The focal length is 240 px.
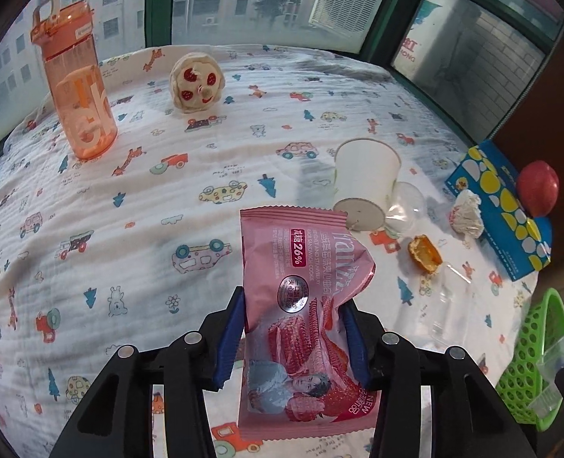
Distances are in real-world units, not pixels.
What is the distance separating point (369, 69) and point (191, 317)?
673 mm

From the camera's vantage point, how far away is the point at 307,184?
26.0cm

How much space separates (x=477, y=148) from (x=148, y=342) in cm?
48.1

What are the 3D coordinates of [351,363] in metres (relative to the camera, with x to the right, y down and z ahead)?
(0.028, 0.056, 0.083)

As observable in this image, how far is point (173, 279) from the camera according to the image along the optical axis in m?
0.18

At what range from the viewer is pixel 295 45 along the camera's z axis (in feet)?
1.59

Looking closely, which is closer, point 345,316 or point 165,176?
point 345,316

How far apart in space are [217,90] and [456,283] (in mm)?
410

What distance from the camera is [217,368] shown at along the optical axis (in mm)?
67

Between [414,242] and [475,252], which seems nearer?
[414,242]

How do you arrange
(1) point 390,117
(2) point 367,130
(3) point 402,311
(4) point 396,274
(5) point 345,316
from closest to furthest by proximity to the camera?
(5) point 345,316
(3) point 402,311
(4) point 396,274
(2) point 367,130
(1) point 390,117

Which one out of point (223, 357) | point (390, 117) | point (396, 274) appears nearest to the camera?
point (223, 357)

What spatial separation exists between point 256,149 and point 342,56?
49.7cm

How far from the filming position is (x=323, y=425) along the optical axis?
0.253 feet

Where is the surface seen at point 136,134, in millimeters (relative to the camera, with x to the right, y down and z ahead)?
(-202, -130, 261)

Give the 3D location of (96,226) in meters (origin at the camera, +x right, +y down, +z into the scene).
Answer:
(-0.194, -0.003, 0.188)

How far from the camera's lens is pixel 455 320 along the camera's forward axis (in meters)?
0.20

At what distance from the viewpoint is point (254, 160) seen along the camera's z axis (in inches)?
10.43

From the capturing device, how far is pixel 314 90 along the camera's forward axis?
38.9 centimetres

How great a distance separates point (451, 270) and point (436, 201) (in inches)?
4.38

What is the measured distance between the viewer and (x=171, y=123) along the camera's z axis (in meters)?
0.28

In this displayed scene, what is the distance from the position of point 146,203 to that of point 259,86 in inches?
11.38

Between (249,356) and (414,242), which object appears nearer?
(249,356)
